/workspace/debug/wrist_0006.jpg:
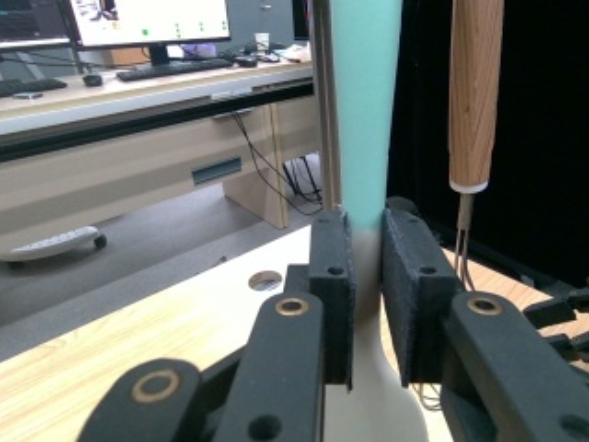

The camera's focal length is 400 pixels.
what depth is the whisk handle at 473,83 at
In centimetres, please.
~14.0 cm
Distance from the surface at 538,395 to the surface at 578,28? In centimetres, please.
~110.2 cm
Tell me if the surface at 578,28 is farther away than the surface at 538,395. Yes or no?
Yes
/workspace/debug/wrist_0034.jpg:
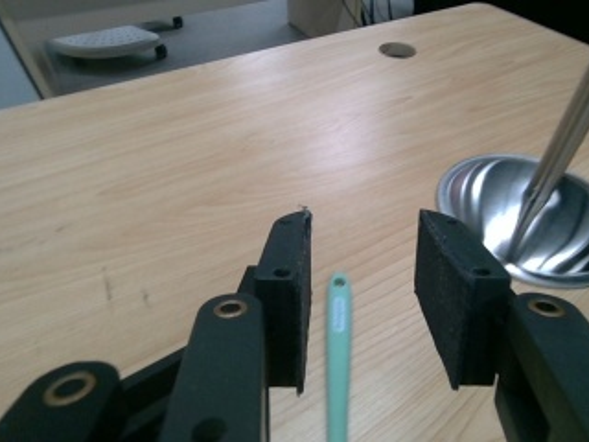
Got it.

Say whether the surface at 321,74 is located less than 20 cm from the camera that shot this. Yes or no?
No
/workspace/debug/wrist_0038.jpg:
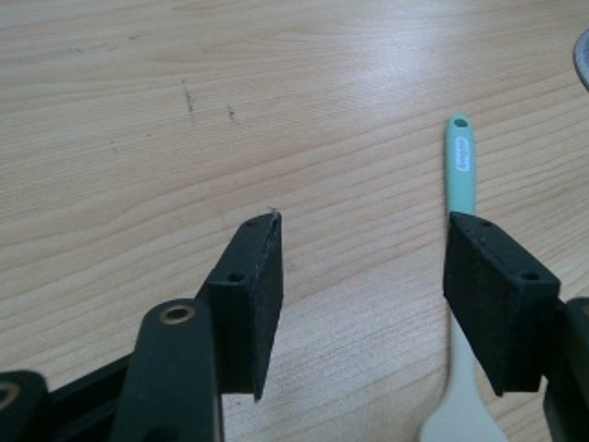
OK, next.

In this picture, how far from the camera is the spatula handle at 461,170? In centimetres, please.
~19.3 cm
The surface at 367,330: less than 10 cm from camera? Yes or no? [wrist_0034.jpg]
No
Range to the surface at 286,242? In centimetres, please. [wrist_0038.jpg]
~18.1 cm
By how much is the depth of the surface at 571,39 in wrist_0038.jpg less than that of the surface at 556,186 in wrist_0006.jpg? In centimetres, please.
73.5 cm
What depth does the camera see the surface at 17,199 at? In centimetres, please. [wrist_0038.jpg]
~19.9 cm
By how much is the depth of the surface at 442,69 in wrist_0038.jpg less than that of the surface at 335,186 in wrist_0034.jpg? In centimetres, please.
8.8 cm
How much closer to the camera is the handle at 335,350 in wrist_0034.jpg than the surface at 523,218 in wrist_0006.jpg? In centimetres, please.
88.0 cm
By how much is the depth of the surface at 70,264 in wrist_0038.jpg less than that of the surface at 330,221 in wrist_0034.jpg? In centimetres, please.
13.2 cm
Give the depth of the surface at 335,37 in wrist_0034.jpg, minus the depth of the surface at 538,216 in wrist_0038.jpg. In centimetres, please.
36.5 cm
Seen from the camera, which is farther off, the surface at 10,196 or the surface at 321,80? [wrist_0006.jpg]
The surface at 10,196
